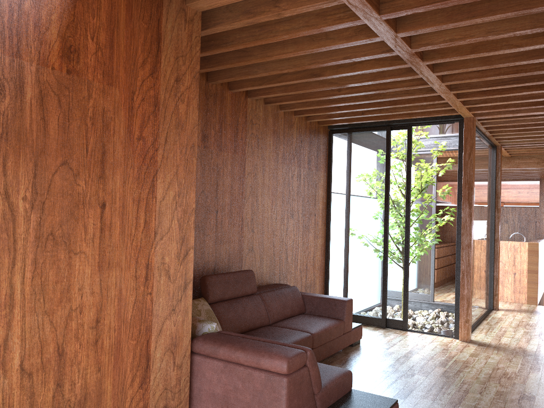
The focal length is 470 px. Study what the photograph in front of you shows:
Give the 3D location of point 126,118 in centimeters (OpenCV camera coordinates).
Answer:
(-68, -39, 210)

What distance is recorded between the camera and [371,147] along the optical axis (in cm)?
543

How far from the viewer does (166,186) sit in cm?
231

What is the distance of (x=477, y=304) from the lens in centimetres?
565

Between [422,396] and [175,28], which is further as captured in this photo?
[422,396]

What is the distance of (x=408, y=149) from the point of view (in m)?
5.23

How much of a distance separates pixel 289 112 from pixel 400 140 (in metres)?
1.33

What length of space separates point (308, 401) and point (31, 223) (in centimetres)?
156

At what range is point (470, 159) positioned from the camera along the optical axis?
15.8 feet

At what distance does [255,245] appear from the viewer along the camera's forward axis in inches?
175

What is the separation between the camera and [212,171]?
389 centimetres

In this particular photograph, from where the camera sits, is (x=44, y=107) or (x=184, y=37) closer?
(x=44, y=107)

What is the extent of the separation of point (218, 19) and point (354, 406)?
230 centimetres

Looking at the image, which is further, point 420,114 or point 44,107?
point 420,114

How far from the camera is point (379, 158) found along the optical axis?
212 inches

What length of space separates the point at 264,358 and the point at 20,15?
69.4 inches

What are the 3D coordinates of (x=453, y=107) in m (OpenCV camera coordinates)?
(1.63, -0.93, 4.41)

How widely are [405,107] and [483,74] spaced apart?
1.19 metres

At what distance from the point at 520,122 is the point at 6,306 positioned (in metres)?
5.06

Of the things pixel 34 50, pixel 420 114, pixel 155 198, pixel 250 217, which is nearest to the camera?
pixel 34 50

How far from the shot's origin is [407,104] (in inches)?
172

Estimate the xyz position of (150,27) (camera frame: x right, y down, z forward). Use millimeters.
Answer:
(-608, -838, 2207)

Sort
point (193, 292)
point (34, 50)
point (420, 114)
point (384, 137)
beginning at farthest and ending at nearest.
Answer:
point (384, 137), point (420, 114), point (193, 292), point (34, 50)
